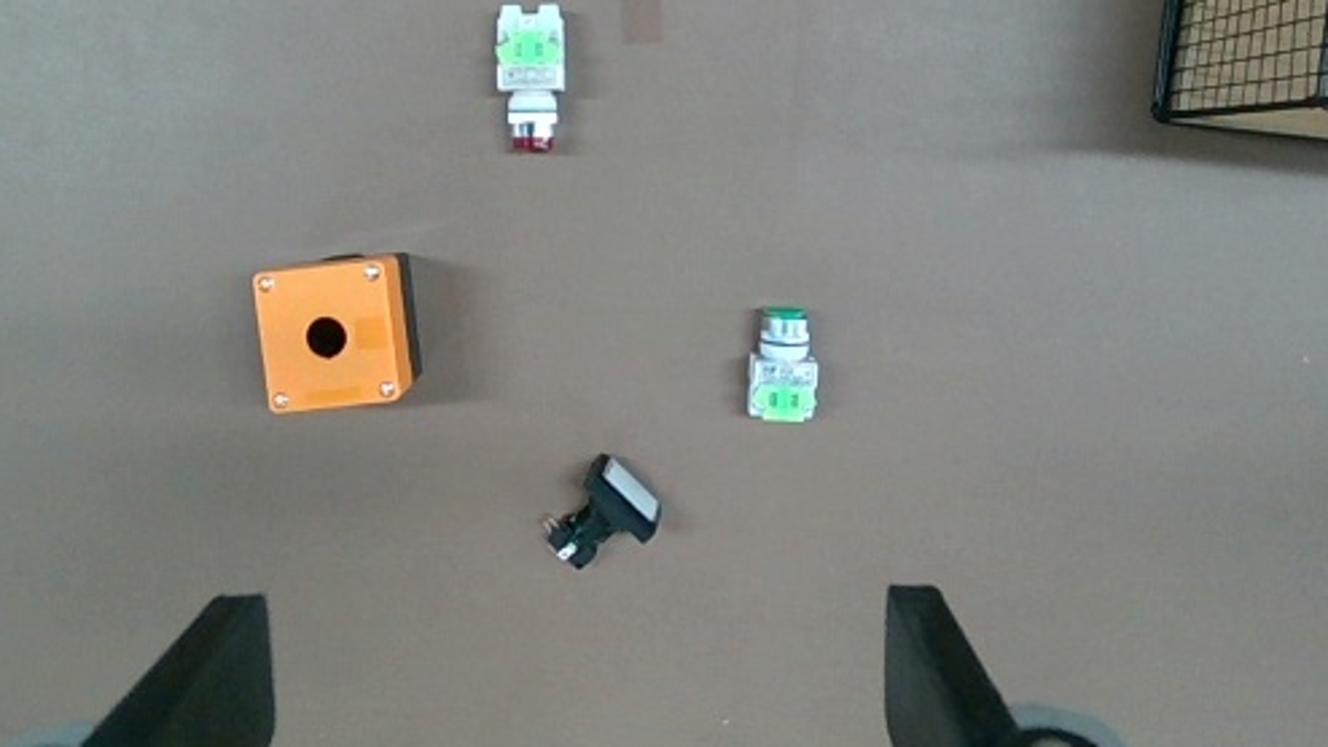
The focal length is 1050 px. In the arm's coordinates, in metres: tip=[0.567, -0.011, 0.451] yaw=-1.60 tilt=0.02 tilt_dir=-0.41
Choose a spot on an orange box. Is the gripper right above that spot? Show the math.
Orange box: at (334, 318)
Going straight down, the gripper lands at: (628, 274)
Gap right in the image ~ -0.158 m
Gap up in the image ~ -0.014 m
Image right, in the arm's axes = (cos(yaw), sin(yaw)) = (cos(-1.60), sin(-1.60)) = (-0.029, -1.000)
Image up, in the arm's axes = (-sin(yaw), cos(yaw)) = (1.000, -0.029)
Move = gap right * image right + gap up * image up = -0.158 * (-0.029, -1.000) + (-0.014) * (1.000, -0.029) = (-0.009, 0.158) m
Goal = tip + move = (0.567, -0.011) + (-0.009, 0.158) = (0.558, 0.147) m
Distance to move = sqrt((-0.009)**2 + 0.158**2) = 0.158 m
Lined up (within 0.02 m)? 0.158 >= 0.02, so no
